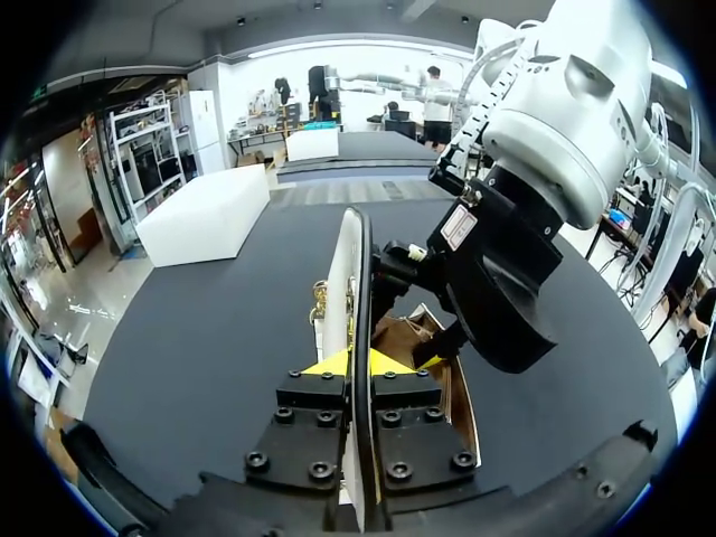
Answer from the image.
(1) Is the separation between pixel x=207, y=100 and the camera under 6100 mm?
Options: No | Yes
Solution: Yes
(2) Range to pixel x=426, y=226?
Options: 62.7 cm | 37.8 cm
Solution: 62.7 cm
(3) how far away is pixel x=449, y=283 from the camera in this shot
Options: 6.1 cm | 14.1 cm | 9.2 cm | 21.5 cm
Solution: 14.1 cm
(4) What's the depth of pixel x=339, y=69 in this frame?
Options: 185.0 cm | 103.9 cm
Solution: 103.9 cm
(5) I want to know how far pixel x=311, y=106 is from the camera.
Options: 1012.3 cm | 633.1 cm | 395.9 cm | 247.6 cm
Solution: 395.9 cm
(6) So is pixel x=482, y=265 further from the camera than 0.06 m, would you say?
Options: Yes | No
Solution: Yes
